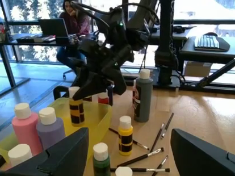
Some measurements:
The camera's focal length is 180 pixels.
(1) how far left-right is the small white-capped paint bottle near (77, 109) relative to the hand
(Unit: centimeters)
Solution: 9.6 centimetres left.
(2) How far past the fingertips, in the pointing direction, is the small white-capped paint bottle near (77, 109)? (Unit: centimeters)
Solution: 31.7 centimetres.
